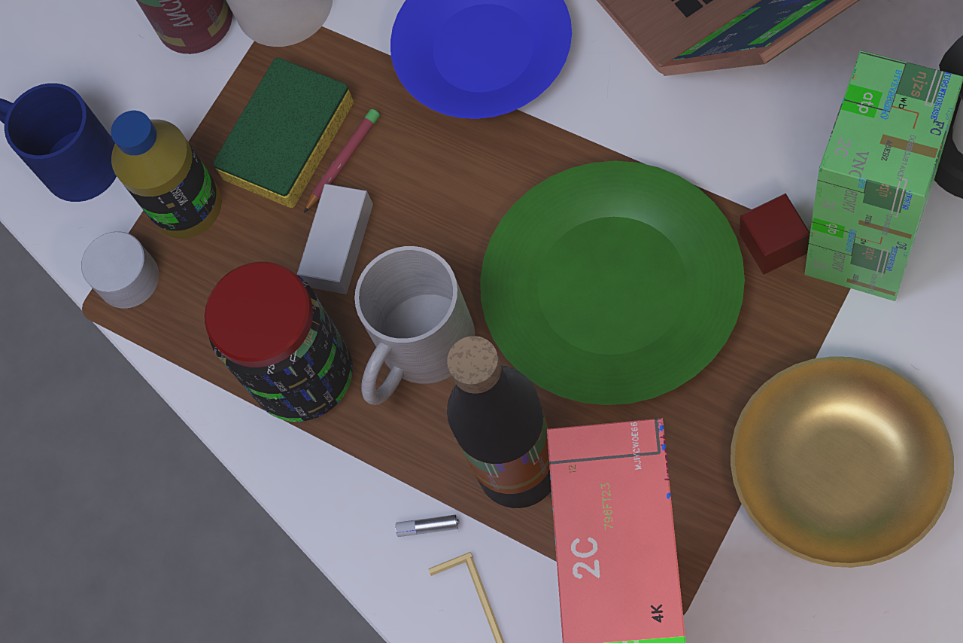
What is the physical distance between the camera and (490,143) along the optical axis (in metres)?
1.230

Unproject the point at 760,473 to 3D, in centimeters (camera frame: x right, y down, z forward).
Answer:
(19.5, 10.6, 109.5)

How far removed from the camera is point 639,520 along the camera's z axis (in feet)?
2.605

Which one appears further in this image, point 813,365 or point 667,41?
point 667,41

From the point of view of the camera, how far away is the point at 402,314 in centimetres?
118.3

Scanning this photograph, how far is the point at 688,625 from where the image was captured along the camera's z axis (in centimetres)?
107.5

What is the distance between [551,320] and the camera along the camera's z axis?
116.5 centimetres

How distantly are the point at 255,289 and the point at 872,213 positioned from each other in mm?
414

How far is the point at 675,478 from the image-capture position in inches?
43.81

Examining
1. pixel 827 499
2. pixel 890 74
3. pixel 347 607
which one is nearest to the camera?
pixel 890 74

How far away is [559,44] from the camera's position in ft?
4.051

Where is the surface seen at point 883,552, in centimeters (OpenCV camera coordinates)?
(26.9, 15.4, 105.0)

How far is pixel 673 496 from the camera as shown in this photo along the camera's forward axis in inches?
43.64

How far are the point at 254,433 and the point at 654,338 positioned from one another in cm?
30.5

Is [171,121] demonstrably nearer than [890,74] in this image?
No

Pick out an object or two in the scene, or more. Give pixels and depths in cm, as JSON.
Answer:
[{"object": "cylinder", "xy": [119, 269], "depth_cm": 119.4}, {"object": "box", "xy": [335, 238], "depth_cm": 119.0}]

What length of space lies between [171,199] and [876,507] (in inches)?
22.00

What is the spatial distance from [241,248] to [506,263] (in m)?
0.212
